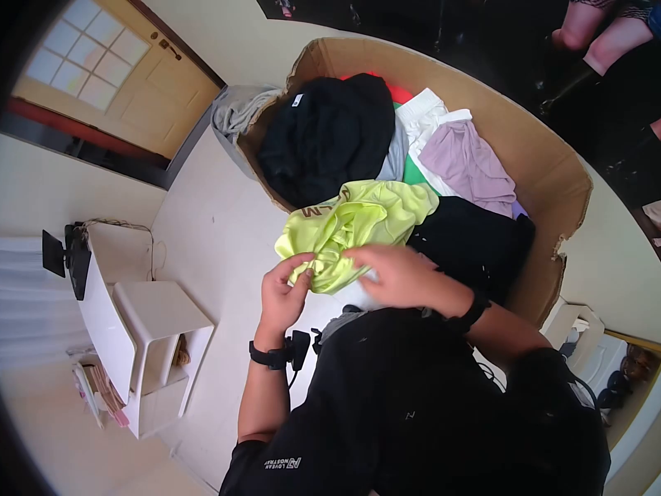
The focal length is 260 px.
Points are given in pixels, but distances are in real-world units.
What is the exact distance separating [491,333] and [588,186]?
43.0cm

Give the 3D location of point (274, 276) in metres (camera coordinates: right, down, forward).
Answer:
(-0.080, 0.040, 0.359)

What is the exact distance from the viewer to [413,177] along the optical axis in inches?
22.81

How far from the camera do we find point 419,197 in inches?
20.73

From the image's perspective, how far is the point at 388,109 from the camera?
53.1 cm

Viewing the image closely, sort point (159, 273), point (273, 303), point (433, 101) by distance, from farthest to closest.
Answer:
point (159, 273), point (433, 101), point (273, 303)

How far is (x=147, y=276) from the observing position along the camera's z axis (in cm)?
183.9

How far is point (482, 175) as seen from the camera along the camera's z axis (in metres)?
0.554

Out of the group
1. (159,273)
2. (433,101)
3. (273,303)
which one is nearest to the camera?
(273,303)

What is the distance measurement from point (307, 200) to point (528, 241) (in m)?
0.596

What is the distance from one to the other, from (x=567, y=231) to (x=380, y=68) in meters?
0.634

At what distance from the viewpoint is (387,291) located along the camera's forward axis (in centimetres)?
32.5

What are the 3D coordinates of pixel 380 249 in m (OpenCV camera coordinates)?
(0.066, 0.002, 0.334)

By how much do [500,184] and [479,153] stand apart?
0.107 m

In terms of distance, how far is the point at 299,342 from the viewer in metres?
0.407

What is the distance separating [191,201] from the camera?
69.09 inches

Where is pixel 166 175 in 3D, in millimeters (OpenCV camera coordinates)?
(-1485, -641, 1869)

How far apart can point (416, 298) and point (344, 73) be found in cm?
72.1

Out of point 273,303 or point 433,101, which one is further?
point 433,101

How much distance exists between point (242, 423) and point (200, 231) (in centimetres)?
164.3

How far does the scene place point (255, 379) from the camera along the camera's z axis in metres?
0.355

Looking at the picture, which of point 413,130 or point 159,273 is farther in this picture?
point 159,273
